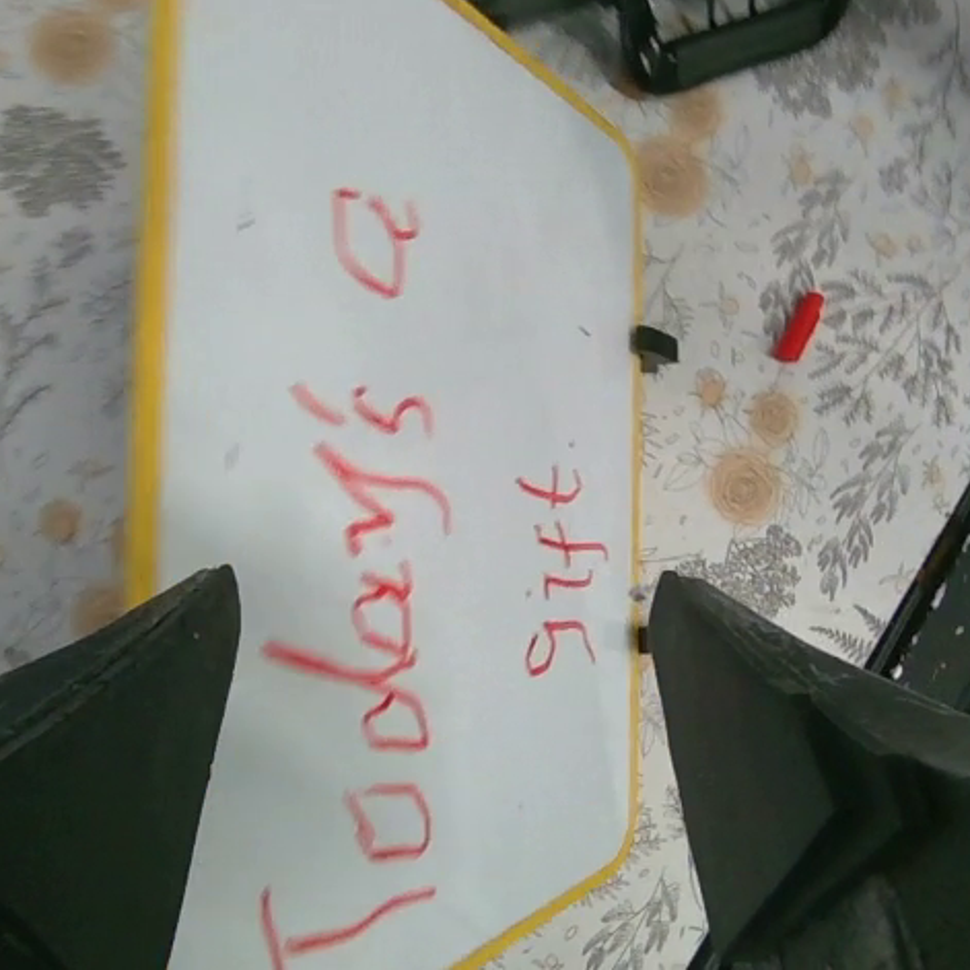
The whiteboard seen at (390,394) closer than 200 mm to the fingertips? Yes or no? -> Yes.
